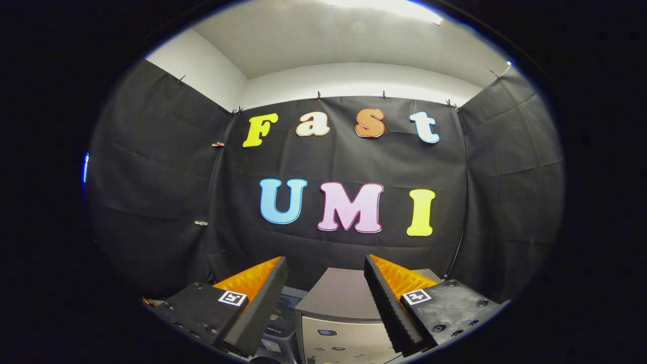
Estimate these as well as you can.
(1) Of the point at (364, 75) and the point at (423, 112), which one is farther from the camera?
Solution: point at (364, 75)
(2) Could you estimate how far the point at (275, 147) is from the camera? (Unit: inches) Number only.
Solution: 42.7
(3) How far is the point at (253, 156) beyond the point at (467, 196) as seen from the camera? (Unit: inches) Number only.
Solution: 13.6
(4) Who's closer to the camera, the point at (299, 147) or the point at (427, 181)?
Solution: point at (427, 181)
(5) How distant is the point at (427, 181) from the point at (299, 147)? (Unit: inches) Number only.
Solution: 33.0
(6) Determine the distance from the point at (423, 112) to the point at (364, 75). (Unit: inches) Number only.
Solution: 31.2
